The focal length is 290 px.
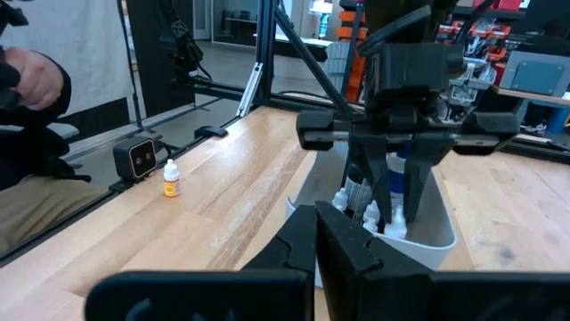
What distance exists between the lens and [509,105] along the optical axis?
212.3 centimetres

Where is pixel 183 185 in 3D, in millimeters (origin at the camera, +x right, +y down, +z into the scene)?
(-140, 31, 391)

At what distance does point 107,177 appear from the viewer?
1.83 metres

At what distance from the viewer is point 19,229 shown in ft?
1.78

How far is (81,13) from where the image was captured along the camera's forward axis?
1986 millimetres

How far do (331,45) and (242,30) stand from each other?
2.30 meters

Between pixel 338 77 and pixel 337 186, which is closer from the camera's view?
pixel 337 186

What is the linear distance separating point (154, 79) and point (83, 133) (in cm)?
81.6

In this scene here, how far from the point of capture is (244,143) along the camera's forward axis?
534 millimetres

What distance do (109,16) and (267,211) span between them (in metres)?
2.53

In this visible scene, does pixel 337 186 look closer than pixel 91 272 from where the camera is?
No

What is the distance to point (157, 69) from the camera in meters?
2.68

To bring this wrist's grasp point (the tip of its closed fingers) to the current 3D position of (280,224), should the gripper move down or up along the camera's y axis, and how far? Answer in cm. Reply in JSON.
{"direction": "down", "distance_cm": 5.4}

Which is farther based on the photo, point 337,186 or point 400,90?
point 337,186

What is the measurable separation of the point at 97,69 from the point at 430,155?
2.56m

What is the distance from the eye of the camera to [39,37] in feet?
5.85

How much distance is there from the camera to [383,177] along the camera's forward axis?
242 millimetres

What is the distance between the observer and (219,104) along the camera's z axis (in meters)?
3.40

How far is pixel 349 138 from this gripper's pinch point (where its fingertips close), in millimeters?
162

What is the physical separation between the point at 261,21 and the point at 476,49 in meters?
1.80

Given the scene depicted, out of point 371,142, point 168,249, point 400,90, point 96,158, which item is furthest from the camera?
point 96,158

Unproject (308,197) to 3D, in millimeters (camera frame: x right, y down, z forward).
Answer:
(27, 43, 357)

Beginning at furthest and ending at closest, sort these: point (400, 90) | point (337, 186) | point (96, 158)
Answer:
point (96, 158), point (337, 186), point (400, 90)

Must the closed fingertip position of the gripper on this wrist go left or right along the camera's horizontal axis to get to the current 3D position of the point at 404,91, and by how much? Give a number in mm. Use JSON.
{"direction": "right", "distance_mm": 78}

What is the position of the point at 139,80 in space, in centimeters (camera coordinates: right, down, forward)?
(-129.5, -71.8, 251.7)

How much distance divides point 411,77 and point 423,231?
158 millimetres

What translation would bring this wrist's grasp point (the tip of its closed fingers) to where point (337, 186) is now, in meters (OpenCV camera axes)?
(0.063, 0.016, 0.302)
